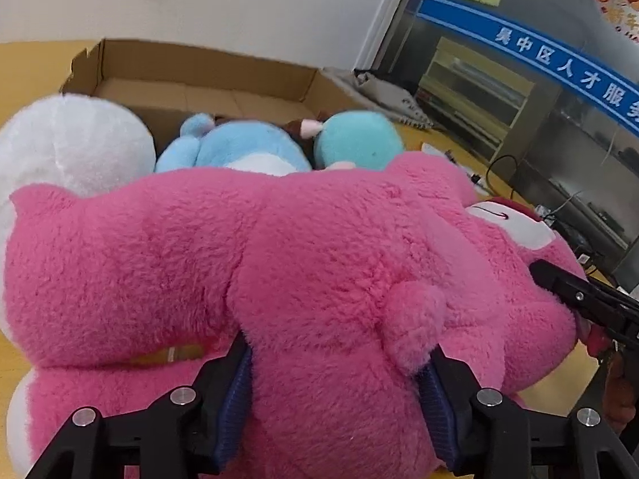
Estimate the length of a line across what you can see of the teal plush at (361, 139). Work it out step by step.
True size ≈ 9.4 cm
Endpoints: (316, 137), (403, 142)
Apparent size = sqrt((403 - 316)^2 + (142 - 137)^2) = 87 px
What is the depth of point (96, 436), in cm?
5.4
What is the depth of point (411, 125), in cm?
96.5
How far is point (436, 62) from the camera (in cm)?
111.3
